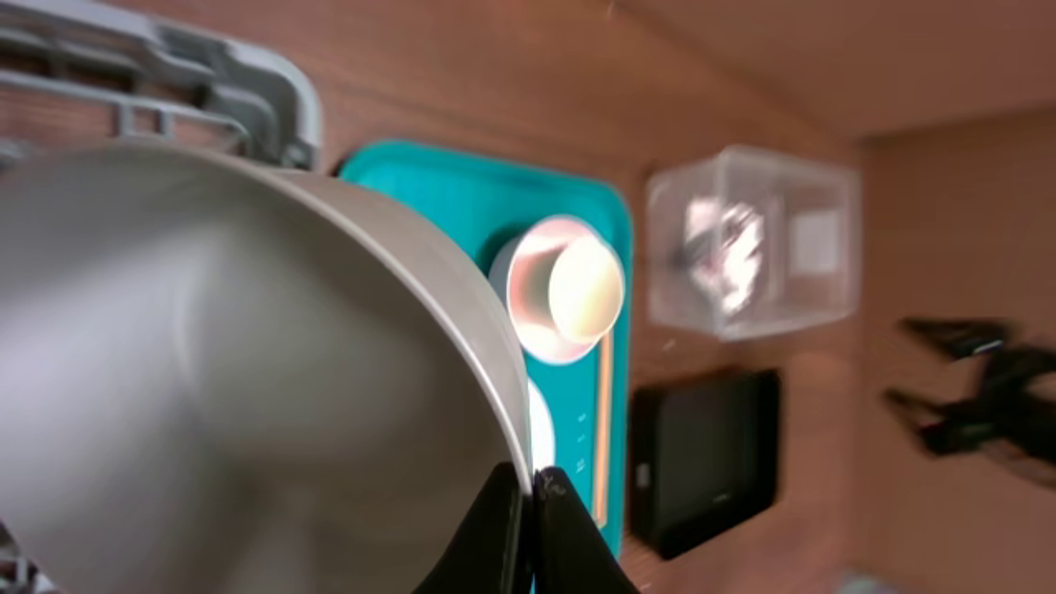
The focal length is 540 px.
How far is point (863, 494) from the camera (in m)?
0.957
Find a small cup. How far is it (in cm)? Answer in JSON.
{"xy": [555, 274], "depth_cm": 38.8}
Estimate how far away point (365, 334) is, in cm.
15.5
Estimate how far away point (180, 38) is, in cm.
23.5
